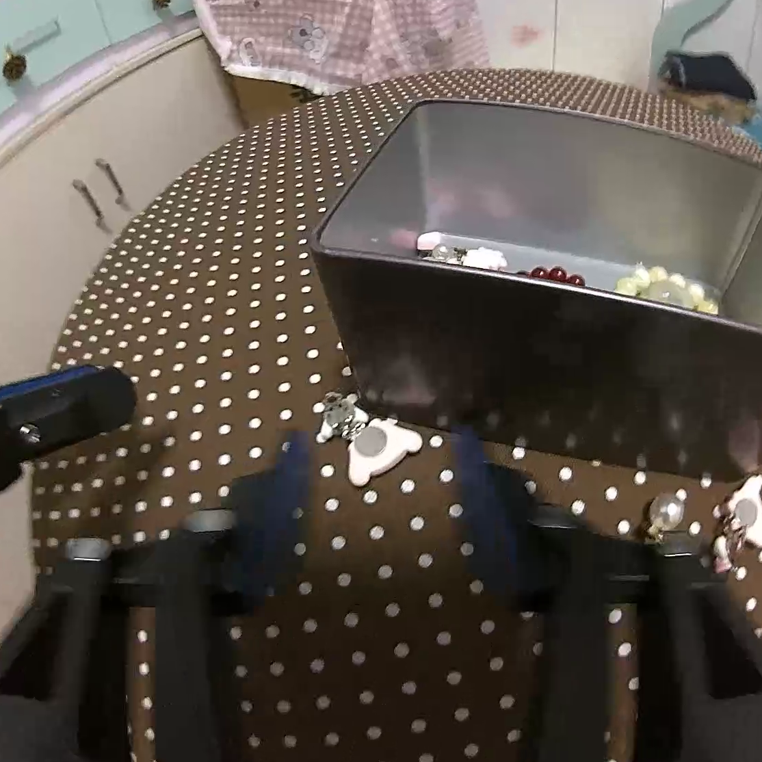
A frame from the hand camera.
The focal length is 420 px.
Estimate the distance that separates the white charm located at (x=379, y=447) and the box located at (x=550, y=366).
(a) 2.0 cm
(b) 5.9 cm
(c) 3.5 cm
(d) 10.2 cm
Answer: b
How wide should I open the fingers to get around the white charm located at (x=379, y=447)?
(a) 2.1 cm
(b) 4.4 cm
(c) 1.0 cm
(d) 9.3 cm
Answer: a
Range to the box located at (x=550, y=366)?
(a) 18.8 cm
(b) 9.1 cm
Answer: b
